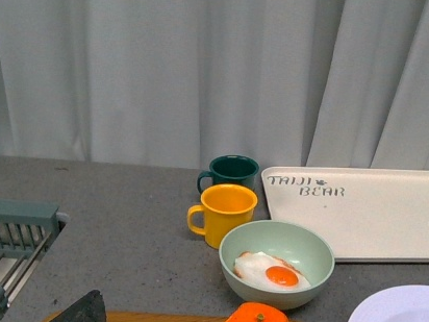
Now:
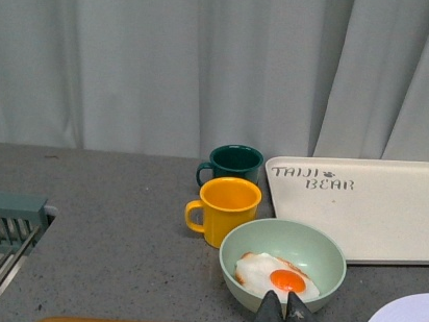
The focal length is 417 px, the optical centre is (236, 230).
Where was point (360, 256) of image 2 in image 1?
[349, 255]
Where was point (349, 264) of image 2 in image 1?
[339, 261]
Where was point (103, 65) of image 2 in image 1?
[110, 83]
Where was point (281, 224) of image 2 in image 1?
[275, 225]
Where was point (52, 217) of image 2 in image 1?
[63, 223]
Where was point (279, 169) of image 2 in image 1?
[274, 178]
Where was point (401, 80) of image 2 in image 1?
[386, 95]
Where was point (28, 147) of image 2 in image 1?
[39, 160]
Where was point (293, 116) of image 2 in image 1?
[286, 128]
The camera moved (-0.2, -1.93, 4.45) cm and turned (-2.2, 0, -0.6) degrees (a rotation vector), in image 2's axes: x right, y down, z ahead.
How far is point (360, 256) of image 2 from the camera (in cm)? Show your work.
Same point in image 1: (349, 255)
Lens distortion: small
With the camera's turn undone = (349, 255) rotated by (2.2, 0, 0.6) degrees = (349, 240)
Parallax in y = 240 - 256 = -16 px
Pixels from centre = 240 - 230 = 10 px
Depth = (focal length × move down - pixels from centre × move ahead) / parallax = (417 × (-1.93) - 10 × 4.45) / (-16) = (-804.81 - 44.5) / (-16) = -849.31 / (-16) = 53.1 cm
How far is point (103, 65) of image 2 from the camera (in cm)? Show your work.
Same point in image 1: (110, 83)
Lens distortion: small
With the camera's turn undone = (110, 83) rotated by (2.2, 0, 0.6) degrees = (110, 63)
Parallax in x = 110 - 103 = 7 px, too small to triangulate
Depth by eye ≈ 65.0 cm
